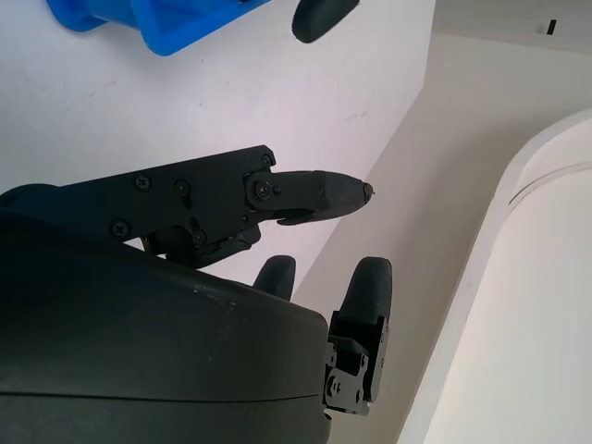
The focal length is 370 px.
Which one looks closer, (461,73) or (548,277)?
(548,277)

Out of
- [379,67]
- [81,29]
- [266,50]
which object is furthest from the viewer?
[379,67]

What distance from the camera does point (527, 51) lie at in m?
1.129

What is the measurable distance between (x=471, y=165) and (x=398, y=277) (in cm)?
38.0

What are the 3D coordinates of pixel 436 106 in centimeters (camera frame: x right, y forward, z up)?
(39.3, 107.5, 34.4)

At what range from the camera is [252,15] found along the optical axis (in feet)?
0.987

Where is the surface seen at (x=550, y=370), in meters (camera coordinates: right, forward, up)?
(0.461, 0.672, -0.276)

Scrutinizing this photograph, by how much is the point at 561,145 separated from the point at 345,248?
532 mm

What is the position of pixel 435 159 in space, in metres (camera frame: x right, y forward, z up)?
(0.355, 0.980, 0.171)

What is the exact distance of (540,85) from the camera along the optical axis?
105.2 cm

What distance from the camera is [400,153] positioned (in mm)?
1008

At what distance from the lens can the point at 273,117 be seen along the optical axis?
0.376 meters

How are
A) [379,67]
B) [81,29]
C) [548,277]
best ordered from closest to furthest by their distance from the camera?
[81,29] < [379,67] < [548,277]

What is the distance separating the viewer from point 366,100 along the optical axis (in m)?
0.565

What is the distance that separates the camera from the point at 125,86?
22.8 cm

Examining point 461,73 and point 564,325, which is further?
point 461,73

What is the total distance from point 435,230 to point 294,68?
623 mm

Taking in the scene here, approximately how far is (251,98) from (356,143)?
0.954 ft

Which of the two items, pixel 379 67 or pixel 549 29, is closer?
pixel 379 67

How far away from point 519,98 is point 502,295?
62.1 centimetres

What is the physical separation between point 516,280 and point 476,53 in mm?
786

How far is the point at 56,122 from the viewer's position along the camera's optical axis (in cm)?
20.1

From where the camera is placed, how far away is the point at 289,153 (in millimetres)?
426
